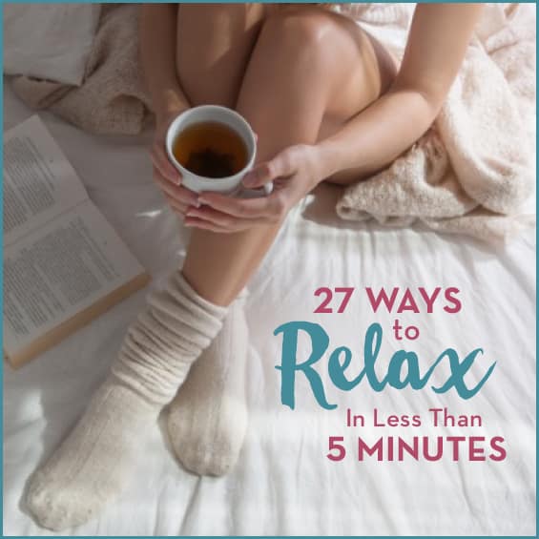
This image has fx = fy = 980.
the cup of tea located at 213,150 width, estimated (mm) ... 88
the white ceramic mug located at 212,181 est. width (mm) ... 81
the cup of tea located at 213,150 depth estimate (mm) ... 972
